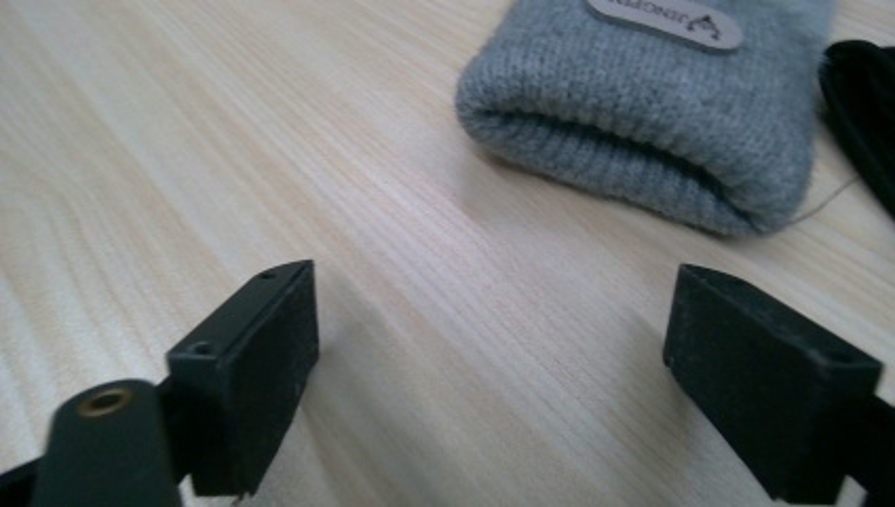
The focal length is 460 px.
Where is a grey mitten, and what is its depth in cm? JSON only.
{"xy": [665, 123], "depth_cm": 9.5}
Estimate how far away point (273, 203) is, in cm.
12.4
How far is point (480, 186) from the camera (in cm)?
12.6
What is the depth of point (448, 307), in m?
0.108
